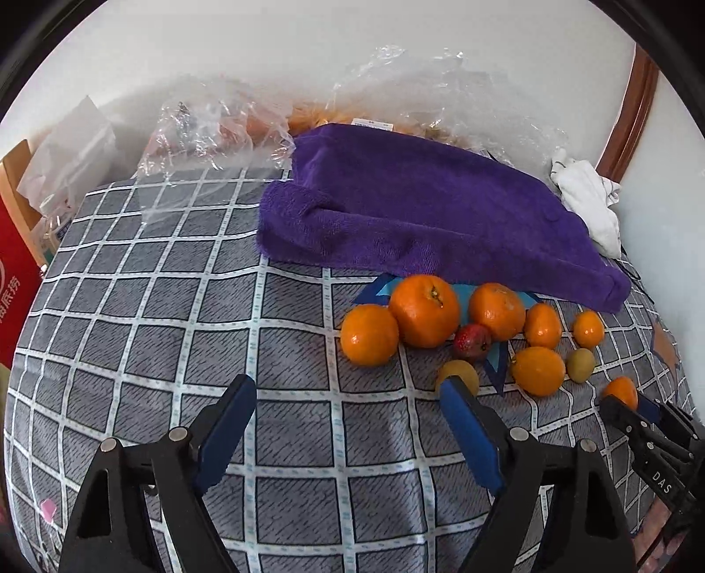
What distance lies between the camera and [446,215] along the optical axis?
0.783 ft

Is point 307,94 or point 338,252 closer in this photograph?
point 338,252

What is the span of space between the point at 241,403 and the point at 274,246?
10.6cm

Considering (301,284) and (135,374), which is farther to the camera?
(301,284)

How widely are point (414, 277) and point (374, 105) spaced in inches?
12.84

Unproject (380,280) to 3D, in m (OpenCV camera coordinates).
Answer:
(0.021, -0.017, 0.179)

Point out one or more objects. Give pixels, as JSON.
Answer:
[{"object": "yellow fruit", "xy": [460, 371]}]

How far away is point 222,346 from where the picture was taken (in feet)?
0.447

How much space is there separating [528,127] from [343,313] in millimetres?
470

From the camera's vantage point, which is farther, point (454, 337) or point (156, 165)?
point (156, 165)

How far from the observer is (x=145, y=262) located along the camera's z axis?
0.163m

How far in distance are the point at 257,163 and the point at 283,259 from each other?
138mm

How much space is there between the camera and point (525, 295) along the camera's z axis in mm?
198

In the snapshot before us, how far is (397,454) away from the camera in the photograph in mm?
116

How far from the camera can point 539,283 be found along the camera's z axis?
19.2cm

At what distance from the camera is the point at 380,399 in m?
0.132

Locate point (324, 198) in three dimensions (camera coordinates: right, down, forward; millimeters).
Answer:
(-15, -66, 157)

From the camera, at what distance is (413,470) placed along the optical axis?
10.8cm
